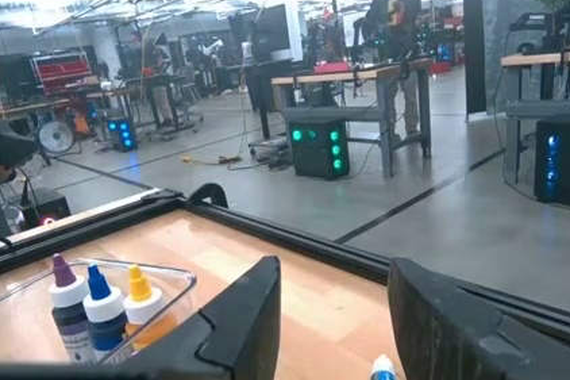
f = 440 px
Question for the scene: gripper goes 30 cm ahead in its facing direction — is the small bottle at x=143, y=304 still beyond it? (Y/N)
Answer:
N.
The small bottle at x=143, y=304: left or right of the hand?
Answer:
Left.
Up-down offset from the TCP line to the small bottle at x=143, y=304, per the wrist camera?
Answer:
Down by 11.1 cm.
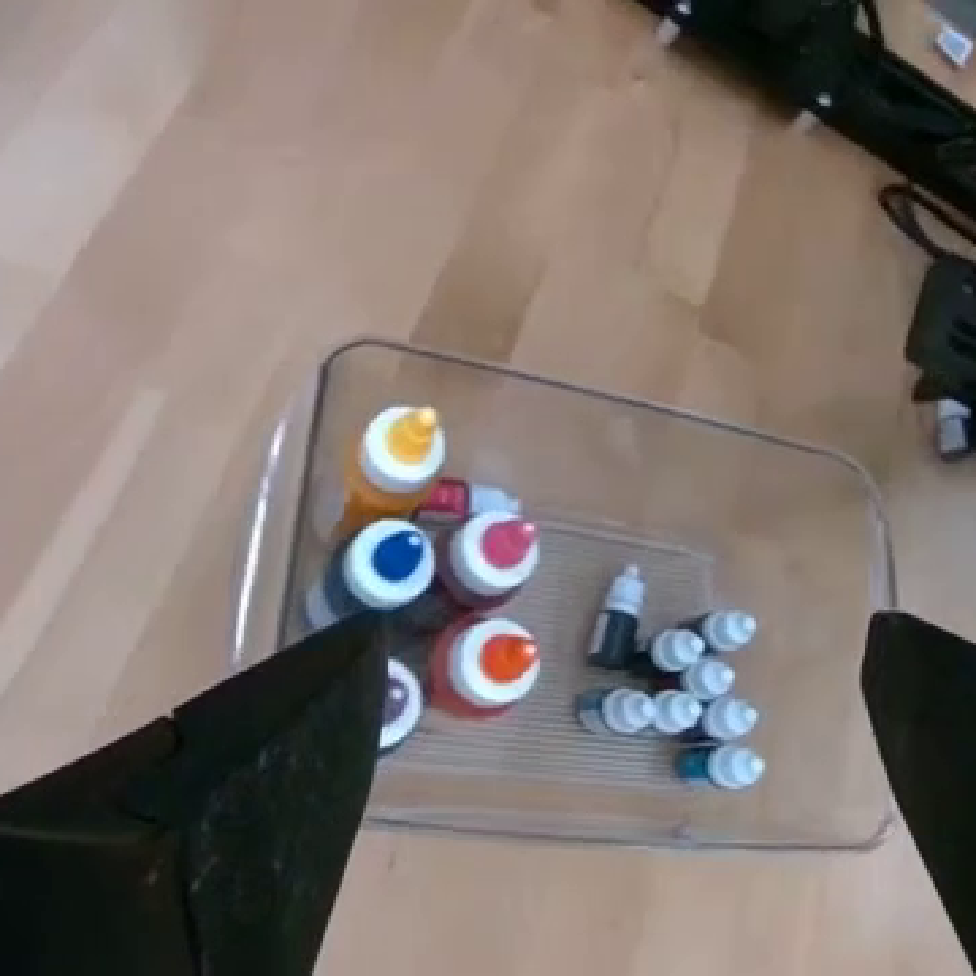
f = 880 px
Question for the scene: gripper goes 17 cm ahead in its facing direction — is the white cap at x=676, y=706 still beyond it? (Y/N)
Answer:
Y.
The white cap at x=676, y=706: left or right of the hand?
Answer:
Right.
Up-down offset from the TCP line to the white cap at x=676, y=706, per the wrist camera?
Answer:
Down by 15.7 cm.
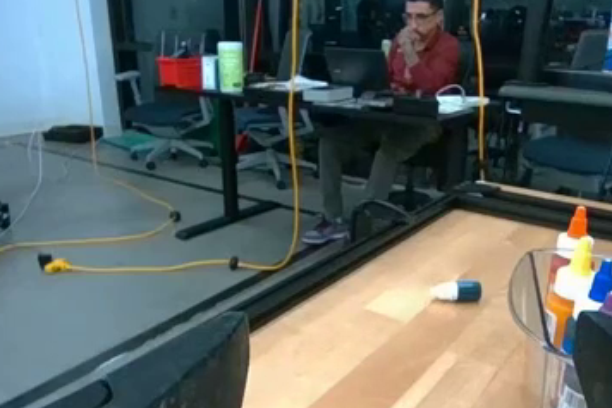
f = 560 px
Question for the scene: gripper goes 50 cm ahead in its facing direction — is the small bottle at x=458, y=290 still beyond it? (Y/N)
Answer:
N.
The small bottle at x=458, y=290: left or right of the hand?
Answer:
Right.
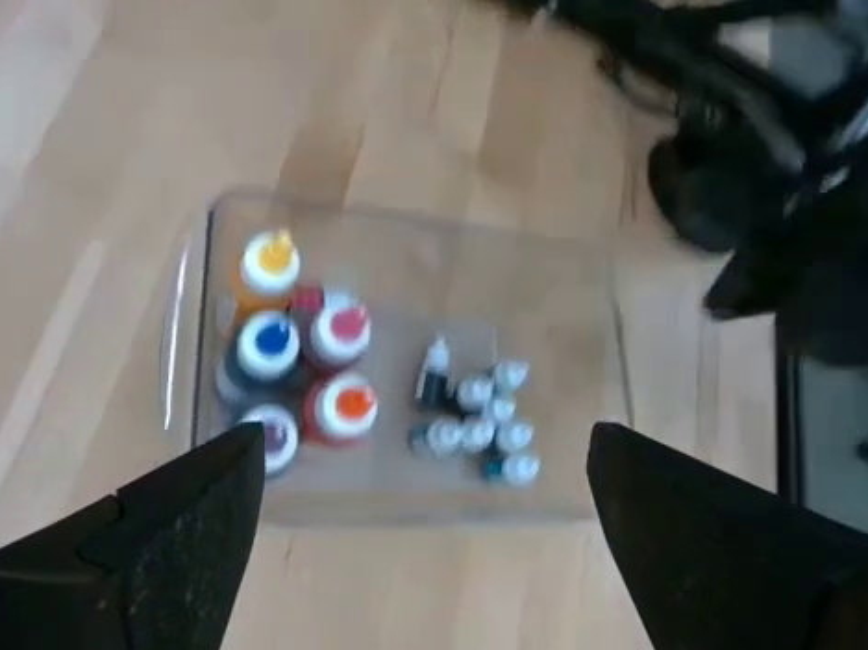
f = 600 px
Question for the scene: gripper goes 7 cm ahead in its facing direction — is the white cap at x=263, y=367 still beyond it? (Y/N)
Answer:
Y.
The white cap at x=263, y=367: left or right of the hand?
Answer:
Left.
